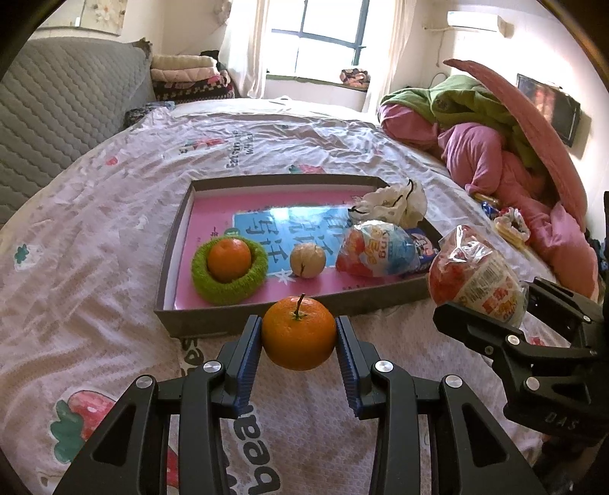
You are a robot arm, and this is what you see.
> From the point at x=370, y=113, how far is the point at x=255, y=309 (inches)?
122.3
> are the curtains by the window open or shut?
open
> If I'm looking through this camera, how far away is the spot at x=308, y=259 (inches)?
8.1
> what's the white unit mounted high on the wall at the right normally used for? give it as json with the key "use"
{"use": "cooling or heating the room"}
> Distance of the point at x=351, y=437 from camera < 2 inches? True or false?
False
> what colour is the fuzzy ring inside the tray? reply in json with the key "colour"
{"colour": "green"}
> Based on this photo, what's the distance between the point at x=359, y=92 and the spot at x=308, y=259 (inches)?
124.1
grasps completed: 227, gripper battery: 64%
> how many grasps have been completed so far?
227 grasps have been completed so far.
